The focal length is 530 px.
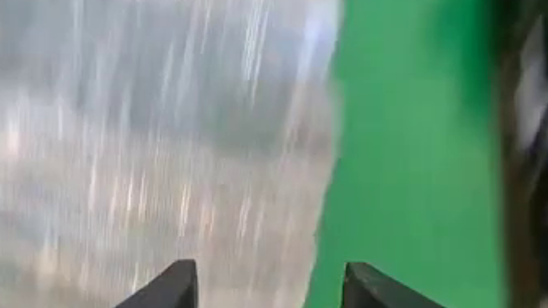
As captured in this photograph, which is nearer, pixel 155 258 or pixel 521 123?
pixel 155 258

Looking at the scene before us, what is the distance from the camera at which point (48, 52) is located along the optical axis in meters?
0.203

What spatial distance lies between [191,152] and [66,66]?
6.1 cm

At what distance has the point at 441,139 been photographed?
0.892ft

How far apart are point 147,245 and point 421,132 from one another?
0.474ft

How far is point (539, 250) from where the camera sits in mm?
273

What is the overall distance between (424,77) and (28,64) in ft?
0.608

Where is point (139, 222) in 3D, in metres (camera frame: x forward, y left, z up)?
(0.203, 0.054, -0.027)

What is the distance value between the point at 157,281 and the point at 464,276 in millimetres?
206

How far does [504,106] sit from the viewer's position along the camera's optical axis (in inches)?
11.28

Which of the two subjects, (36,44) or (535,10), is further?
(535,10)

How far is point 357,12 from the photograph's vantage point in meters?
0.266

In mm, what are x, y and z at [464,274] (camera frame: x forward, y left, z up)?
(262, -90, -58)

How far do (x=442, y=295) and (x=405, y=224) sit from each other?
38 mm

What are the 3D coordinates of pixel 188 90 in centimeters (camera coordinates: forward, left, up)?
(22.1, 3.6, 2.6)

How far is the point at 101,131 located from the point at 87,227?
0.039m

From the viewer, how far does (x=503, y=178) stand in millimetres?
278

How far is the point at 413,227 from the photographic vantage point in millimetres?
257

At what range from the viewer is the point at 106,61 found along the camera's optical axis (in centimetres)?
21.1

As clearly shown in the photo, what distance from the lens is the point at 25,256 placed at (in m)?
0.185
